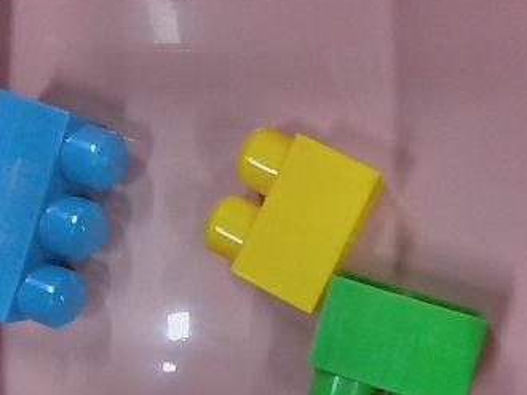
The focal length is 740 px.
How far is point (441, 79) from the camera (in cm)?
32.0
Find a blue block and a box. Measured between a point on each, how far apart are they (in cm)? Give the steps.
Blue block: pixel (27, 221), depth ≈ 31.3 cm
Box: pixel (510, 35), depth ≈ 31.5 cm
Gap in the image plane ≈ 21.9 cm
Depth gap = 31.5 − 31.3 = 0.2 cm
Straight-line distance = √(gap in the image plane² + depth gap²) = √(21.9² + 0.2²) = 21.9 cm
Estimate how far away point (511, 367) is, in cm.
31.7
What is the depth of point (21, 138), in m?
0.314
